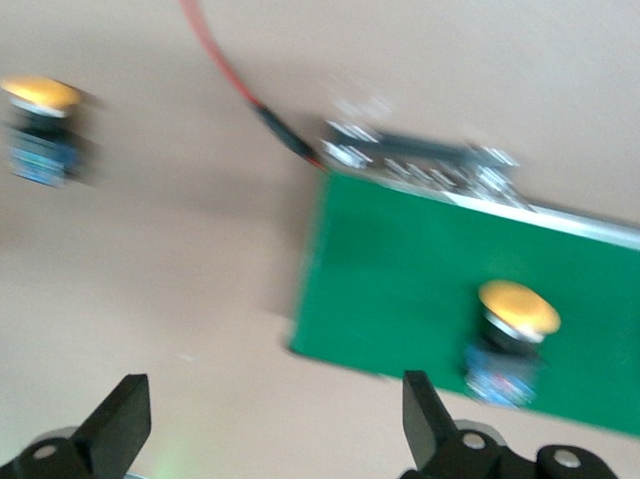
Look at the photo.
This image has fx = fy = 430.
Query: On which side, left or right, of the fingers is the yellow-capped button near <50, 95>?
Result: left
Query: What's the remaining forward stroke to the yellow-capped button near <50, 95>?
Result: 16.6 cm
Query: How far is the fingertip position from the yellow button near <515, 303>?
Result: 18.4 cm
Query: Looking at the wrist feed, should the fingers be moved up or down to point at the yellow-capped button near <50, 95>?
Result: up
